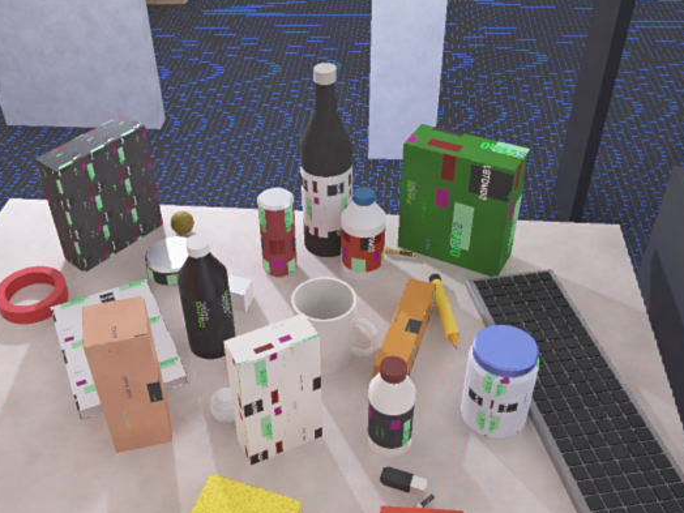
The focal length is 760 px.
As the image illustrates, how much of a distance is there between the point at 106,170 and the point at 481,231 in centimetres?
56.0

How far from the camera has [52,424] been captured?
3.074ft

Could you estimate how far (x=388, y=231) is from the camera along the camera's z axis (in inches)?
49.01

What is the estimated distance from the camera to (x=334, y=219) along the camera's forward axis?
1.150 meters

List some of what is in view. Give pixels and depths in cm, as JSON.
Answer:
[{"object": "mug", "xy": [337, 330], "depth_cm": 96.0}, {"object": "block", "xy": [240, 293], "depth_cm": 107.9}, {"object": "box", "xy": [460, 197], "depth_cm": 110.1}]

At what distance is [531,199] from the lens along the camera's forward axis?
2578 millimetres

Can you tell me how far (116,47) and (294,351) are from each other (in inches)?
89.09

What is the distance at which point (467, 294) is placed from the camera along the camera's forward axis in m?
1.129

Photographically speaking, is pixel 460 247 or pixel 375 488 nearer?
pixel 375 488

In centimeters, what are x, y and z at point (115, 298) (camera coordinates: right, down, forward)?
(-33.4, 6.2, 109.6)

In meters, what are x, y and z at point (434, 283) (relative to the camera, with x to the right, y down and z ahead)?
(0.128, 0.038, 1.079)

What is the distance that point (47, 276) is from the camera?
3.714ft

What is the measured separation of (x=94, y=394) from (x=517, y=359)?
52.3 cm

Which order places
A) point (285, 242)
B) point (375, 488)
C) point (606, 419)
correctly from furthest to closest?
point (285, 242), point (606, 419), point (375, 488)

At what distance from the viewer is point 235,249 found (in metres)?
1.210

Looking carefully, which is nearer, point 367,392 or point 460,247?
point 367,392

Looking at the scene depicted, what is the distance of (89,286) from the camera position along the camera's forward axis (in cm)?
114.1

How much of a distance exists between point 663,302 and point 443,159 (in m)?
0.419
